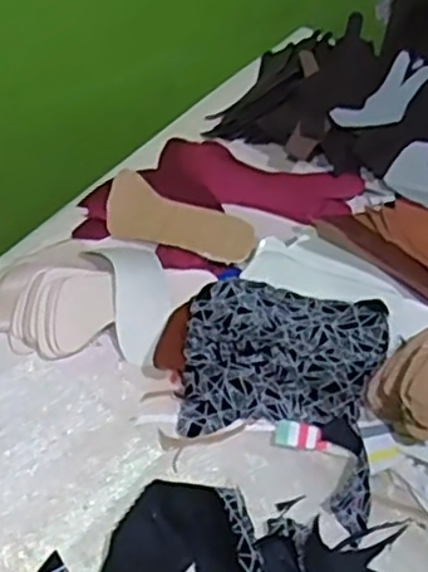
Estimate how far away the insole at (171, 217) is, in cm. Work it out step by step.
Edge pixels: (107, 200), (256, 235)
Physical span ≈ 16.0 cm
Span in pixels = √((256 - 107)² + (235 - 200)²) = 153 px
Focal length ≈ 780 px
Depth = focal length × physical span / span in pixels = 780 × 16.0 / 153 = 81.6 cm
